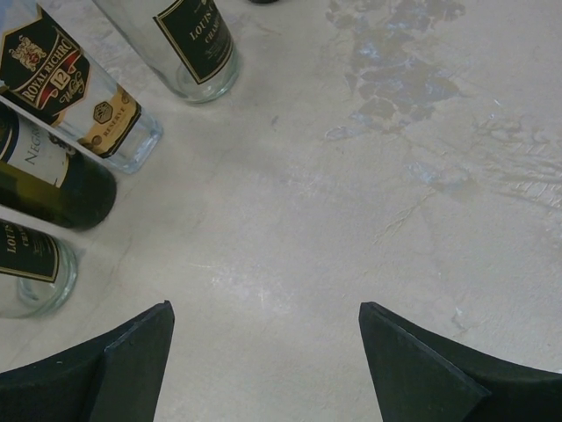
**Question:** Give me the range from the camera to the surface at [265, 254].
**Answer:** Estimated at 319 millimetres.

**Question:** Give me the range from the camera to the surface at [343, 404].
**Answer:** Estimated at 266 millimetres.

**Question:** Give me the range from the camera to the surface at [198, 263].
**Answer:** Estimated at 334 millimetres.

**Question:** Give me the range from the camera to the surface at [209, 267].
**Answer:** Estimated at 329 millimetres.

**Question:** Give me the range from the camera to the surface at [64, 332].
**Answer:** Estimated at 347 millimetres.

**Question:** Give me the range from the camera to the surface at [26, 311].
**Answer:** Estimated at 329 millimetres.

